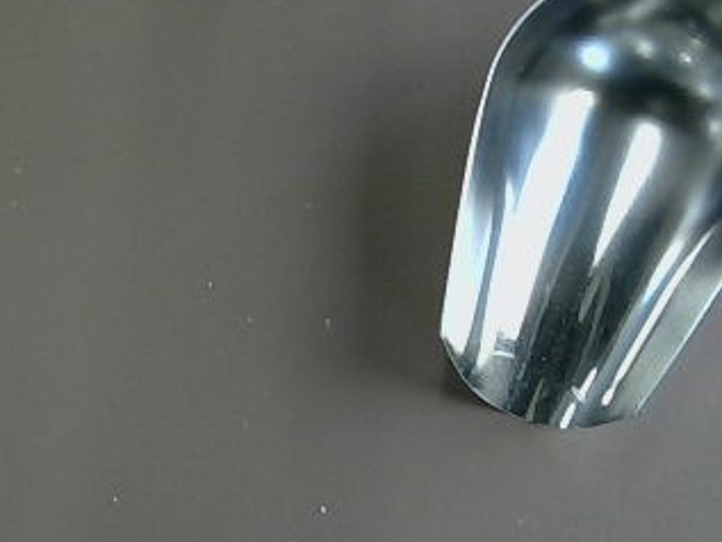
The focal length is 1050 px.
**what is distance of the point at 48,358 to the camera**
0.366 m

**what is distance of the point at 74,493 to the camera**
0.354 m

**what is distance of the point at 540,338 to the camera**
0.339 m

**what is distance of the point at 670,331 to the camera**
0.324 m

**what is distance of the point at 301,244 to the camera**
0.369 m

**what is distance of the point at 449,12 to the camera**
0.385 m

